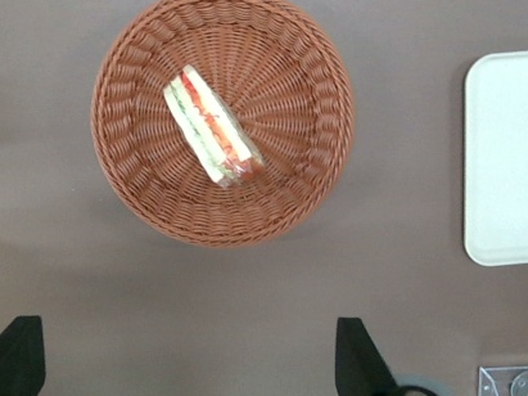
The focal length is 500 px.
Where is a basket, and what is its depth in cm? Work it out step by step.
Pixel: (257, 48)
Opposite edges: (91, 115), (352, 115)
Apparent span = 352 - 91 = 261 px
Actual span ≈ 29.2 cm
Depth = focal length × actual span / apparent span = 500 × 29.2 / 261 = 55.9 cm
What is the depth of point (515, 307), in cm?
65.5
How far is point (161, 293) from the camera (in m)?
0.653
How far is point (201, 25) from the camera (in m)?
0.578
